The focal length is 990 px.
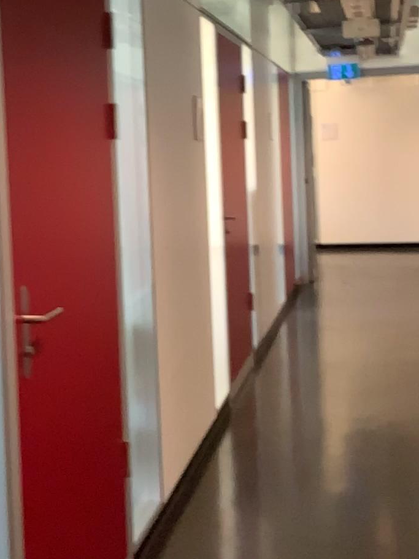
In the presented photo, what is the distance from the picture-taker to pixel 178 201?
14.3ft

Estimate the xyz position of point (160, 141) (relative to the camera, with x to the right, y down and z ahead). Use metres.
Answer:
(-0.21, -0.58, 4.09)

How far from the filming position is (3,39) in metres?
2.34

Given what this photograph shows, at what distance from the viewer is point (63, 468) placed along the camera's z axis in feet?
9.24

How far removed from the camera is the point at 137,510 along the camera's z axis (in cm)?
362

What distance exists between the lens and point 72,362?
2.91 m

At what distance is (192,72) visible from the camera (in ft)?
15.0

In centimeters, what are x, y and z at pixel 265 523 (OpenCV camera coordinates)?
(21, 92, 385)

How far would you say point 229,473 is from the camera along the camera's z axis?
444 centimetres

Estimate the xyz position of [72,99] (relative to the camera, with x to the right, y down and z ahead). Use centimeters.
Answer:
(-41, -53, 289)

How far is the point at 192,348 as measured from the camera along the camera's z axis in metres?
4.52

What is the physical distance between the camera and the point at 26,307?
2.52 meters
